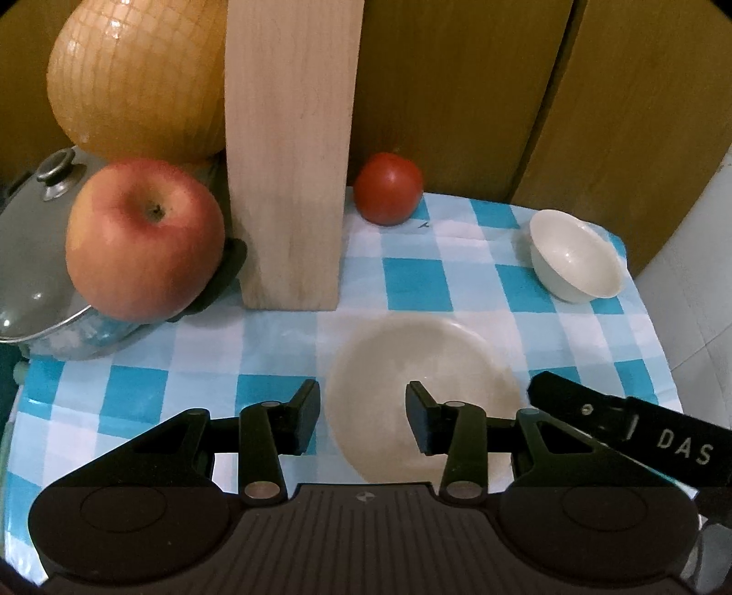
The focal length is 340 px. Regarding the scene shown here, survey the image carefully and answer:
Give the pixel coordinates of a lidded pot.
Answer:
(36, 270)

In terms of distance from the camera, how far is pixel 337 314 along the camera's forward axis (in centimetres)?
25.8

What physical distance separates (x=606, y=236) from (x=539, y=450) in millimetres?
438

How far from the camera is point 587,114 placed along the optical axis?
0.262 metres

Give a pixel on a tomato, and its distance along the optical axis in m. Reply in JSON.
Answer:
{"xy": [387, 188], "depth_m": 0.285}

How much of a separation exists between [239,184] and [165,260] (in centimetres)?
8.3

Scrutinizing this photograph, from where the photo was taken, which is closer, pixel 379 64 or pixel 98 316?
pixel 98 316

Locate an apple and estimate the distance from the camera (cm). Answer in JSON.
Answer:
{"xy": [144, 239], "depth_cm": 11.0}

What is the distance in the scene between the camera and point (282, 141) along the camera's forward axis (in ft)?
0.545

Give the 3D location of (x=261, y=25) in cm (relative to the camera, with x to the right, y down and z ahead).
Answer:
(-5.1, -14.0, 11.9)

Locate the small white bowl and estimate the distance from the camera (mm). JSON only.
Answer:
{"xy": [576, 261], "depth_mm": 315}

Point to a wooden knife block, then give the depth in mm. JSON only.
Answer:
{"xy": [292, 183], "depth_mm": 185}

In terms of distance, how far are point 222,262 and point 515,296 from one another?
0.799 feet

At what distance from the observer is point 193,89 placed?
14.3cm

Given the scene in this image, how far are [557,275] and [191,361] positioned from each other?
0.299m

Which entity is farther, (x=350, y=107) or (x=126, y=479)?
(x=350, y=107)

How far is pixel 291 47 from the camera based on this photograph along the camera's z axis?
130mm

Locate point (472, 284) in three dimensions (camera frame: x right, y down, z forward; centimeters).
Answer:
(9.5, -2.2, 29.1)

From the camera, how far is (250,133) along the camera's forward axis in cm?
16.1

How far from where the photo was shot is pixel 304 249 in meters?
0.217

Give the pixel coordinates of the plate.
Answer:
(421,351)

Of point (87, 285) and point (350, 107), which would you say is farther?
point (350, 107)

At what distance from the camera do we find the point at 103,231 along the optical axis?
0.329 ft
